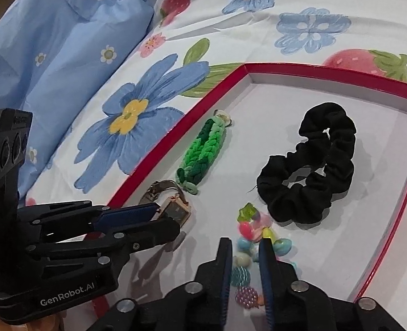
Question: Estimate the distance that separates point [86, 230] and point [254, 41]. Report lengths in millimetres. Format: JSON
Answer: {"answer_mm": 320}

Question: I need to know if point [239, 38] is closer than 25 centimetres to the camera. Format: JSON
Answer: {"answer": false}

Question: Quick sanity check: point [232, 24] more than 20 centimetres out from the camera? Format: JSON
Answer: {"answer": true}

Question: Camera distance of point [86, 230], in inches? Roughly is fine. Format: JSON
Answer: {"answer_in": 6}

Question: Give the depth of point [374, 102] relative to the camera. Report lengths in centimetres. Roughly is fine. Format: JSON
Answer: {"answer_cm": 15}

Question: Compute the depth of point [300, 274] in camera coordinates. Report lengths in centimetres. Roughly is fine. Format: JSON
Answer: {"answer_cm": 11}

